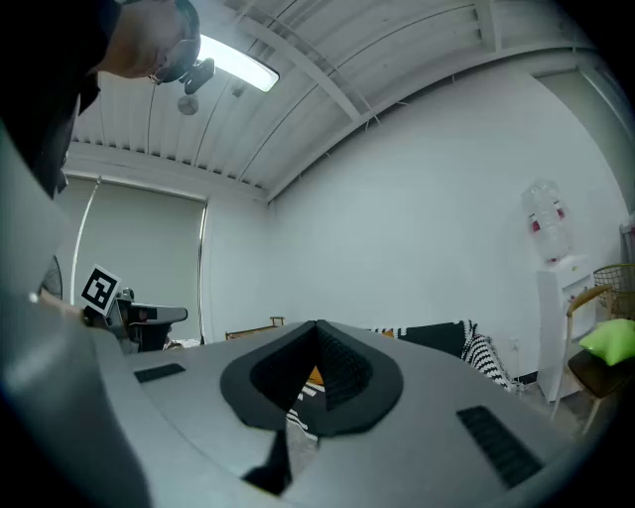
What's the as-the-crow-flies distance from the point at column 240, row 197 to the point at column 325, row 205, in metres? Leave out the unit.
1.44
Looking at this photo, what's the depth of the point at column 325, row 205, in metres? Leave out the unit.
1.71
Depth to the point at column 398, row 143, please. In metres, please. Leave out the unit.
1.16
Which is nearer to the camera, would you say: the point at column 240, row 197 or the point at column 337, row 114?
point at column 337, row 114
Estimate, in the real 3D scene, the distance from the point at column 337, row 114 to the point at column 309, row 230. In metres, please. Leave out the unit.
1.43
